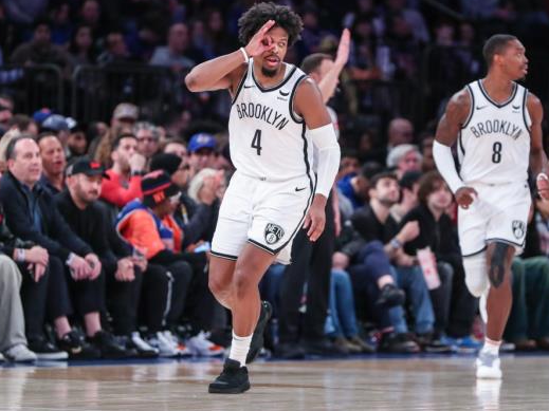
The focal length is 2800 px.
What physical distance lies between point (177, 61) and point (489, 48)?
13426mm

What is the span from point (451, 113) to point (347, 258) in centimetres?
620

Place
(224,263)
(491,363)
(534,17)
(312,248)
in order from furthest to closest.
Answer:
(534,17)
(312,248)
(491,363)
(224,263)

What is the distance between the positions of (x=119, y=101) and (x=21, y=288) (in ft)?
34.8

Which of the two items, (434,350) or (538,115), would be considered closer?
(538,115)

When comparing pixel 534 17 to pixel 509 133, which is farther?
pixel 534 17

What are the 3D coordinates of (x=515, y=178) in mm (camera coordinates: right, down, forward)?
(1726, -197, 20052)

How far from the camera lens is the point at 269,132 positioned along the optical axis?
16.3 meters

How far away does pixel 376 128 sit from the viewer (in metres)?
35.6

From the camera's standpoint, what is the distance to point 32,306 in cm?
2126

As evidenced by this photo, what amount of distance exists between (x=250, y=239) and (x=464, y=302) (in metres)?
12.0

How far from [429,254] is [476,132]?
6513 mm

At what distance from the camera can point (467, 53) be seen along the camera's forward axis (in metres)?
38.6

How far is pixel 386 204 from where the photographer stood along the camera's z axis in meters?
27.2

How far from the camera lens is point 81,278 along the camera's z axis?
2196 centimetres

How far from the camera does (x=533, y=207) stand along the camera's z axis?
29.3 meters

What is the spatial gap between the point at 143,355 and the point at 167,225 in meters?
1.79

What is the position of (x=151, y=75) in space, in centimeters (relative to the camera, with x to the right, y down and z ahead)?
(-141, -150, 3218)

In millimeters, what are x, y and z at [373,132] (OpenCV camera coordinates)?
(1239, -910, 34910)

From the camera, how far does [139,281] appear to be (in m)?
22.9

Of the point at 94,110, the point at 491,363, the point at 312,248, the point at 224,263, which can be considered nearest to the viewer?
the point at 224,263

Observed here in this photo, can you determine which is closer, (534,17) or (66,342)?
(66,342)

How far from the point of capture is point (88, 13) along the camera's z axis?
33.7m
